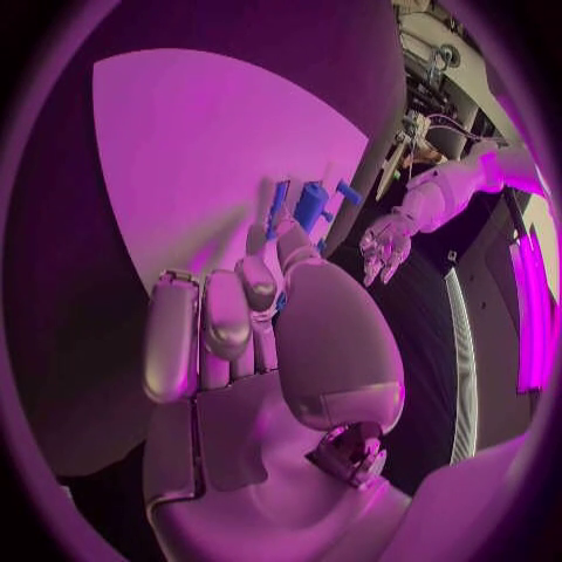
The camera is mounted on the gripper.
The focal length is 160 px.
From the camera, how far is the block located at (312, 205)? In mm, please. 157
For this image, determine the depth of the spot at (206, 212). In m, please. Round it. 0.11
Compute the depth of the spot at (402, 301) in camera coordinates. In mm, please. 1198
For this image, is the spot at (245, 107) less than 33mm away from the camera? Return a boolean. False
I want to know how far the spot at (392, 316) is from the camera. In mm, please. 1084
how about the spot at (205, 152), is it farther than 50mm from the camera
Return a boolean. True
